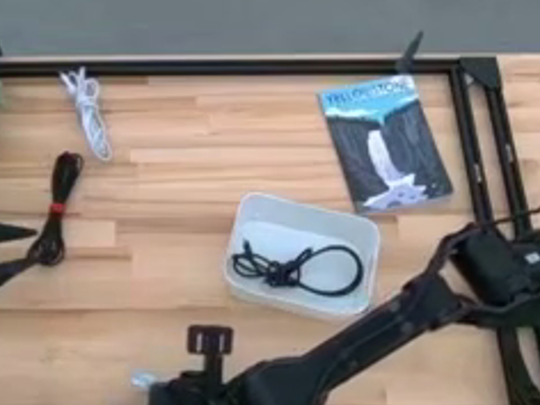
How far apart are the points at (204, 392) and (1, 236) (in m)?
0.331
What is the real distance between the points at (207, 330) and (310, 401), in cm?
19.6
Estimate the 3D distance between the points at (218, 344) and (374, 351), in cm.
23.3
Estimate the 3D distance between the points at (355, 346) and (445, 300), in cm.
9.1
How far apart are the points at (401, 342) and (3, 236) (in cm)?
51.7
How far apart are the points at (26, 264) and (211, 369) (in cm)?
26.4
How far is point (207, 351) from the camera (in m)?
0.849
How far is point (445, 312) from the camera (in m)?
0.650
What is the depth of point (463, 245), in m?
0.716
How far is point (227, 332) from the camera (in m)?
0.863
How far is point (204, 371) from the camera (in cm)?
86.7
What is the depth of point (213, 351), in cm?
85.3
